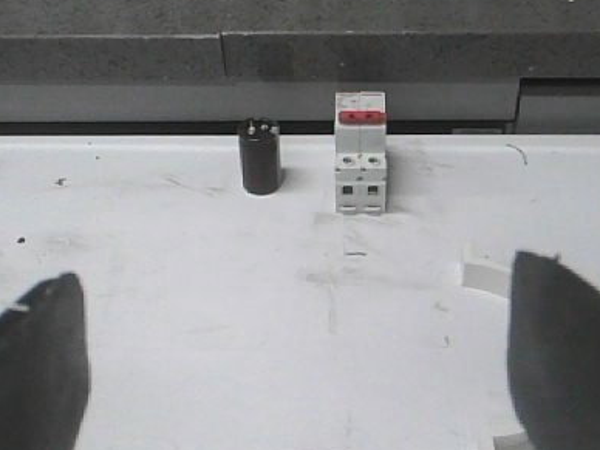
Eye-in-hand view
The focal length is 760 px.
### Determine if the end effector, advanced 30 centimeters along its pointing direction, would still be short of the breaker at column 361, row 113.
yep

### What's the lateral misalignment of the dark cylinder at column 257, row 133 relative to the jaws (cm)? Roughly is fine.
left by 3 centimeters

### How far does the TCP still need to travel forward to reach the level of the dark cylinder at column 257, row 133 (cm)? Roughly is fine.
41 centimeters

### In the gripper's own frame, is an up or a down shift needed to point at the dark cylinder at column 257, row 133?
down

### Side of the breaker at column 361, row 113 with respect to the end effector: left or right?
right

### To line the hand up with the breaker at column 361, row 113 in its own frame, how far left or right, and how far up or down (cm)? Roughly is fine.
right by 4 centimeters, then down by 11 centimeters

